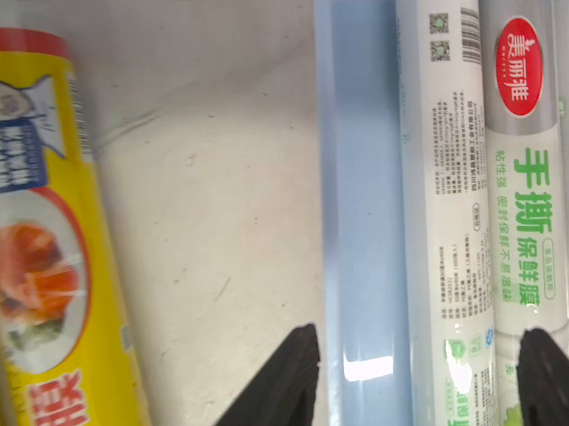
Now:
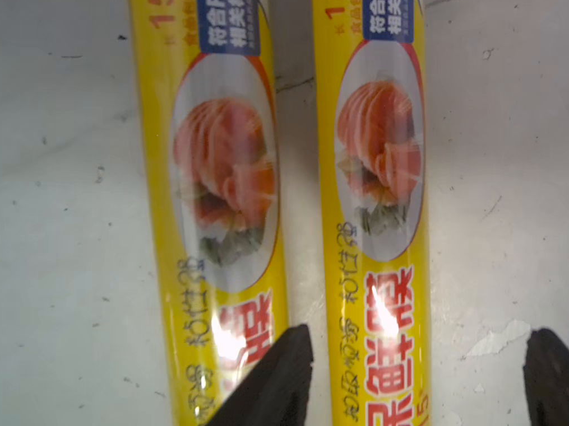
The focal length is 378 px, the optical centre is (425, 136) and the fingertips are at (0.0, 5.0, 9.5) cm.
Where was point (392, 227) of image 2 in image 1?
[46, 341]
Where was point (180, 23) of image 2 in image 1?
out of view
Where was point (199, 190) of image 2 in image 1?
out of view
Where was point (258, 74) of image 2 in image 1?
out of view
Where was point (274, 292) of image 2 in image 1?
out of view
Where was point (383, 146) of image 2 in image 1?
[24, 276]
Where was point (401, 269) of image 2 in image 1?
[64, 375]
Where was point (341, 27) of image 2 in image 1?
out of view
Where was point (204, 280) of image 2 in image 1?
out of view
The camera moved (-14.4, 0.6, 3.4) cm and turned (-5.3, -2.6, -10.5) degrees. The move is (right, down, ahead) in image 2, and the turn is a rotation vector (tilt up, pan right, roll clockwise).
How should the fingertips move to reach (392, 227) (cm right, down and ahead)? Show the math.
Same point in image 1: (46, 341)
Lens distortion: small
Without the rotation = (46, 341) rotated by (5.3, 2.6, 10.5) degrees = (66, 226)
Parallax in x = 66 - 392 = -326 px
Pixels from centre = 66 - 425 = -359 px
Depth = (focal length · move right - pixels from centre · move ahead) / parallax = (378 · (-14.4) - (-359) · 3.4) / (-326) = (-5443.2 - (-1220.6)) / (-326) = -4222.6 / (-326) = 13.0 cm
Right of the camera ≈ -1.1 cm
Down from the camera ≈ 2.9 cm
Offset = (right, down, depth) - fingertips = (-1.1, 2.9, 13.0) - (0.0, 5.0, 9.5) = (-1.1, -2.1, 3.5) cm
If I closed now, would that point be between the fingertips? no
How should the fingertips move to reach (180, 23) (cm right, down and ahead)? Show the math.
Same point in image 1: out of view, so can't triangulate
Depth ≈ 10.6 cm
Right of the camera ≈ -6.9 cm
Down from the camera ≈ -3.0 cm
Offset = (right, down, depth) - fingertips = (-6.9, -3.0, 10.6) - (0.0, 5.0, 9.5) = (-6.9, -8.0, 1.1) cm
If I closed now, would that point be between the fingertips? no
